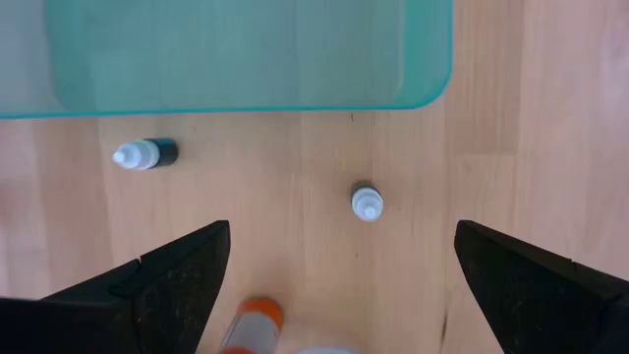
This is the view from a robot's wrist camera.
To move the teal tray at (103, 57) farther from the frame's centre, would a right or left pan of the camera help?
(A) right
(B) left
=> A
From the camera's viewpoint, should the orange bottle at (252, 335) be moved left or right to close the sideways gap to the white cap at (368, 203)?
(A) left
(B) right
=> B
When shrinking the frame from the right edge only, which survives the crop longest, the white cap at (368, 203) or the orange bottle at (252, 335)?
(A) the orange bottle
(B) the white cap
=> A
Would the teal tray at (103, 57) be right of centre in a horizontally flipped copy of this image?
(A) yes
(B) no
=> A
